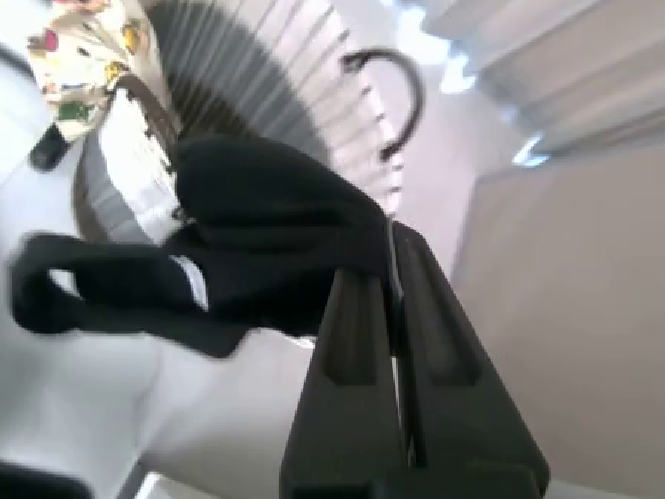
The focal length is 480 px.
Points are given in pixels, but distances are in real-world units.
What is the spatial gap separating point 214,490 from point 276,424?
0.163 metres

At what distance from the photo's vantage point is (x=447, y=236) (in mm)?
1339

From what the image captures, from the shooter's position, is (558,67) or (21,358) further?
(558,67)

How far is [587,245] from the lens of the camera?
108.1 centimetres

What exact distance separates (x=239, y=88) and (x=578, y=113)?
1.127 m

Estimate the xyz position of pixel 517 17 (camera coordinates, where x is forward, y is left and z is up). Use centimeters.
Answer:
(125.5, -48.8, 61.3)

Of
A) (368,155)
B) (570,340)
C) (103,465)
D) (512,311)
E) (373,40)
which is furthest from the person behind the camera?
(373,40)

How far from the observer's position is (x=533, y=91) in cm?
146.3

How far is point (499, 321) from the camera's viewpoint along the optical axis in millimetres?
1142

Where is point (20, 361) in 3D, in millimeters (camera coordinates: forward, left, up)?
(751, 485, -174)

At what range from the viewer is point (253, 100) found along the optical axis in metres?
0.818

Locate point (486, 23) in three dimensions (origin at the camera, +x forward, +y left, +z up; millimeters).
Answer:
(1312, -422, 622)

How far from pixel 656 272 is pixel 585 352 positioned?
211 mm

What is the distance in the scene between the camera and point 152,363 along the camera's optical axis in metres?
0.851

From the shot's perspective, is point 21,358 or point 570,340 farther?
point 570,340

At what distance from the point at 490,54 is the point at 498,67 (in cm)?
9.0

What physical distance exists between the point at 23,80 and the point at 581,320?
45.18 inches

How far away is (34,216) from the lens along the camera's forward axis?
0.797m

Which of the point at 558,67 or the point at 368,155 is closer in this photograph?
the point at 368,155

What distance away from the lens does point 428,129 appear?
1.359 metres

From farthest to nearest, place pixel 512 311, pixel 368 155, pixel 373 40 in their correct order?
1. pixel 373 40
2. pixel 512 311
3. pixel 368 155

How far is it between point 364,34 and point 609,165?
0.705 meters

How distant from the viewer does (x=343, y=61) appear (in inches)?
25.16
